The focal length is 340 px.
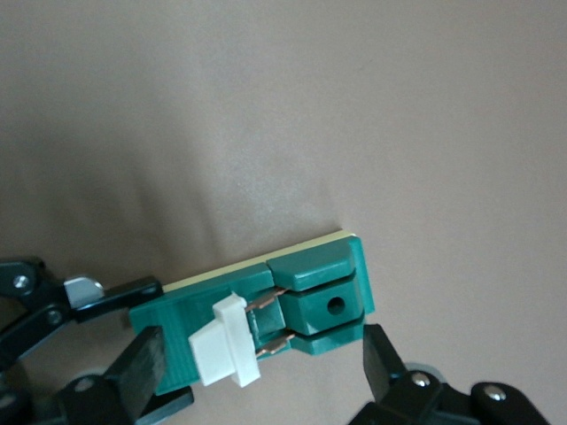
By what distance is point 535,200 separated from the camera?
0.790ft

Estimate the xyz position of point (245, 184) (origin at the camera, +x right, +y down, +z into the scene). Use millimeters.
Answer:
(-22, -16, 189)

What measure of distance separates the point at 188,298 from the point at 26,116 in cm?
11.6

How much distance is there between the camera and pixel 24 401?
0.101m

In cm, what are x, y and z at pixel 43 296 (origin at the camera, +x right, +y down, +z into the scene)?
(-9.9, 3.4, 13.9)

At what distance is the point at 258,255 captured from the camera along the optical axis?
7.61 inches

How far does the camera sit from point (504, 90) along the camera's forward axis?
0.227 metres

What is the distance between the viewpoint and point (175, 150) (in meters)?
0.178

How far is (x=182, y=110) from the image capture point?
17.8 cm

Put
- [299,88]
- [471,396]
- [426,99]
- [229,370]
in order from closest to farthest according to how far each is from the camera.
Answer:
[471,396] → [229,370] → [299,88] → [426,99]

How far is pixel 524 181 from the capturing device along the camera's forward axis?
9.32 inches

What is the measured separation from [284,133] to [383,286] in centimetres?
11.2

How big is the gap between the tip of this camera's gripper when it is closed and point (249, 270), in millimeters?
33

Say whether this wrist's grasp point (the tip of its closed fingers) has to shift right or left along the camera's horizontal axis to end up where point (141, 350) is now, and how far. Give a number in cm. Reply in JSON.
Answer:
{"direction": "left", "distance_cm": 4.5}

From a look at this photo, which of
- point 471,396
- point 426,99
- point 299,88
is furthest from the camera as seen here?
point 426,99

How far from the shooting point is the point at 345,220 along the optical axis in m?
0.205

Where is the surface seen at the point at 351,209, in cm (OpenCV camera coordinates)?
(3.9, -0.3, 20.6)

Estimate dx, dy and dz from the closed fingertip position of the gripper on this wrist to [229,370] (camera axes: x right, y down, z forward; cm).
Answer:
(-1.3, 0.7, -1.9)

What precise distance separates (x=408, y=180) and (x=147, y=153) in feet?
0.502

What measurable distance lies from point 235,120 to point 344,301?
0.109m

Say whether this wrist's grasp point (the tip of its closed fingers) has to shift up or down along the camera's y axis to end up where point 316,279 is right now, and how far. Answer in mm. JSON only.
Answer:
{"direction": "up", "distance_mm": 30}

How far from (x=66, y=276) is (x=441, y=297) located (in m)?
0.223

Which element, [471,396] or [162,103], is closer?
[471,396]

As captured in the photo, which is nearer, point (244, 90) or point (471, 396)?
point (471, 396)

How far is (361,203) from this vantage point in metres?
0.207

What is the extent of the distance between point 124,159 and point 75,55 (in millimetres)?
54

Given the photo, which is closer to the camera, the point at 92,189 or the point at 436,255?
the point at 92,189
